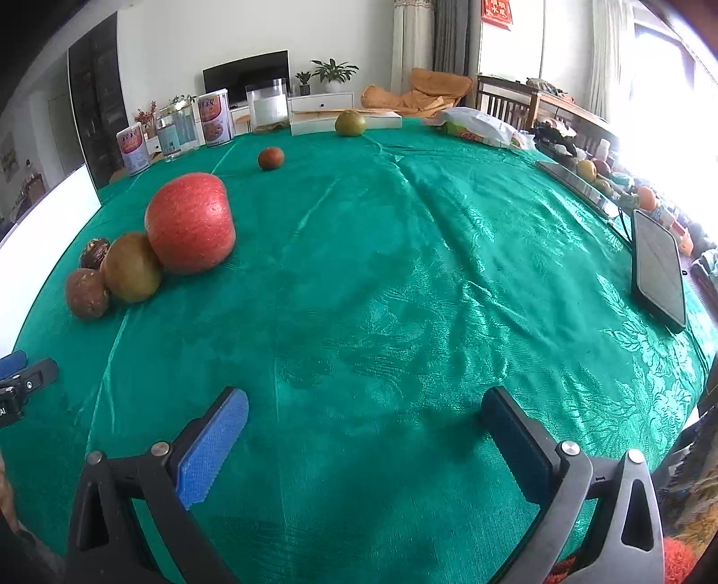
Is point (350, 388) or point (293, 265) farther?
point (293, 265)

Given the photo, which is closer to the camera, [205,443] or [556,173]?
[205,443]

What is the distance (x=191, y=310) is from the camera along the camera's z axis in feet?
0.47

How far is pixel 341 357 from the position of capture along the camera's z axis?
0.409 feet

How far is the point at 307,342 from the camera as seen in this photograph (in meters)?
0.13

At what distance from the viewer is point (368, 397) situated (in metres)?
0.11

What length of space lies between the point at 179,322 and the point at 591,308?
0.27 metres

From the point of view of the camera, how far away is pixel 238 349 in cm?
12.7

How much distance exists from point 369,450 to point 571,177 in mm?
476

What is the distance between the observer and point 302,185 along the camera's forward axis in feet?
0.82

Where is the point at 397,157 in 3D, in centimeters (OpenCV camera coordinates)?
(4.2, -18.9, 30.6)

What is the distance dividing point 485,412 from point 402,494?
0.05 m

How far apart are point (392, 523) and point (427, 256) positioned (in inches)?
5.88

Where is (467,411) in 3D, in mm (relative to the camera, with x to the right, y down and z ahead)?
(44, 44, 106)

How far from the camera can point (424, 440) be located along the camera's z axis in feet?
0.32

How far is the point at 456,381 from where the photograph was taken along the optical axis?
0.12m

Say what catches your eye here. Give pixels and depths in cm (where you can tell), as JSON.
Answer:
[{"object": "phone", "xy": [660, 267]}, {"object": "flat white box", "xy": [313, 125], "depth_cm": 40.4}, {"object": "apple", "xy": [191, 223], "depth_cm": 12.5}, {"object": "tablet", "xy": [579, 184], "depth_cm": 29.5}]

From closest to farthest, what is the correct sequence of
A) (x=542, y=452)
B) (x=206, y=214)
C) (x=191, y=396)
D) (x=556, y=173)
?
(x=542, y=452) < (x=191, y=396) < (x=206, y=214) < (x=556, y=173)
